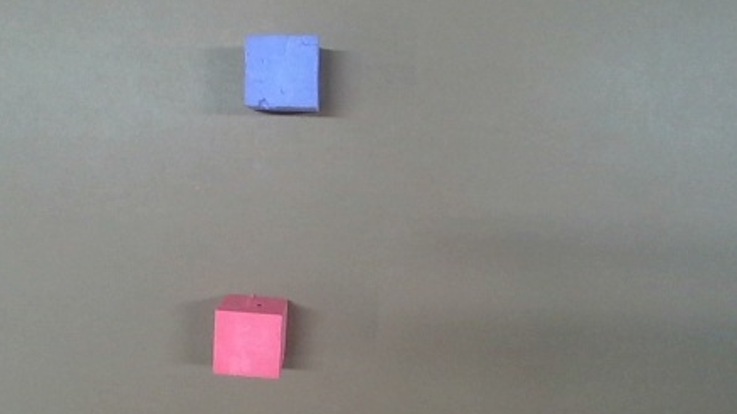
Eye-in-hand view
[request] Quick check: is the purple-blue cube near x=281, y=63 less than 10 centimetres wide?
[reply] yep
[request] Express, in the camera's frame, the shift needed to bring the purple-blue cube near x=281, y=63 to the location of the red-pink block near x=251, y=321: left/right, up/down, forward/back.
[reply] 2.8 centimetres to the left / 21.9 centimetres down / 3.1 centimetres forward
